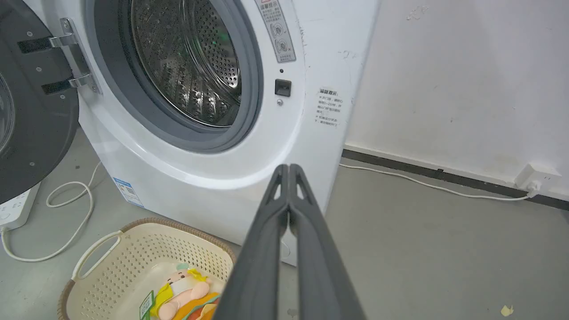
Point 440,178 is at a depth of 81.5 cm.
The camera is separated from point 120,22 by 39.0 cm.
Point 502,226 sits 67.6 cm from the camera.
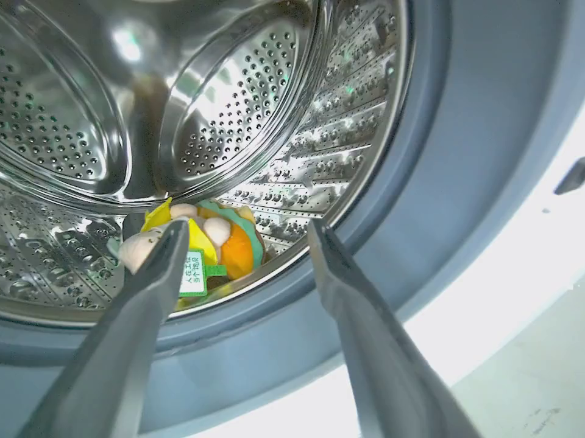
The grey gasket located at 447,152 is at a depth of 17.3 cm.
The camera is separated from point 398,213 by 21.1 cm.
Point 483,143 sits 15.3 cm from the camera.
